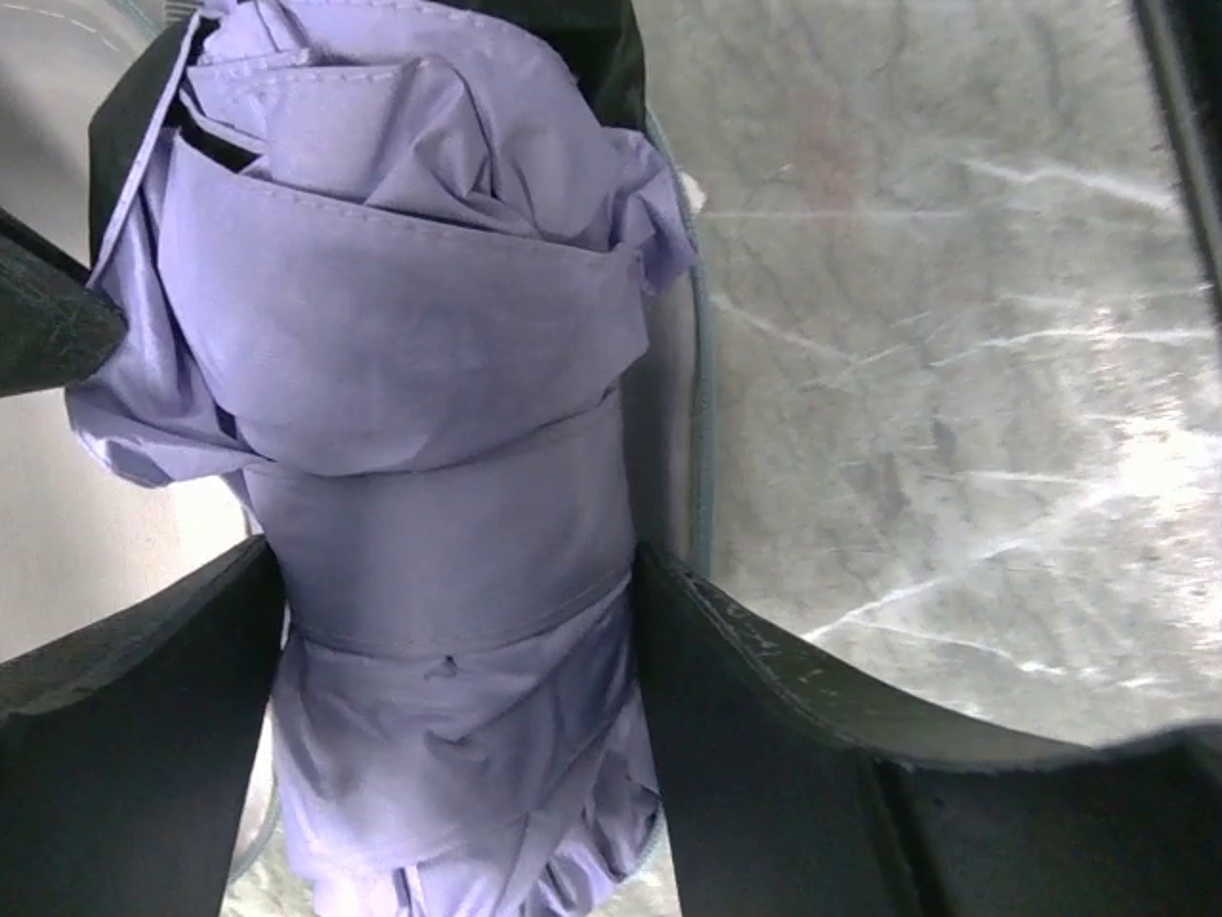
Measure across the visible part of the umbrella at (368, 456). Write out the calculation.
Physical size ~ 8.6 cm
Edges: (82, 440), (625, 471)
Size in pixels = sqrt((625 - 82)**2 + (471 - 440)**2) = 544 px
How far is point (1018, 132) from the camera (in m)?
0.13
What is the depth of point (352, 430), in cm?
11.2
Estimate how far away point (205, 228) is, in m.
0.11
